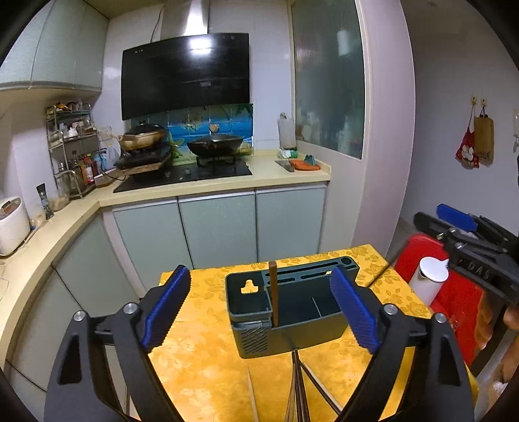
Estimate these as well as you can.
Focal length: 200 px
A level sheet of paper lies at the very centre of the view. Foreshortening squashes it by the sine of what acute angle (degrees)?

27°.

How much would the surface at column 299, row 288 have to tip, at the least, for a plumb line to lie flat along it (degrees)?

1°.

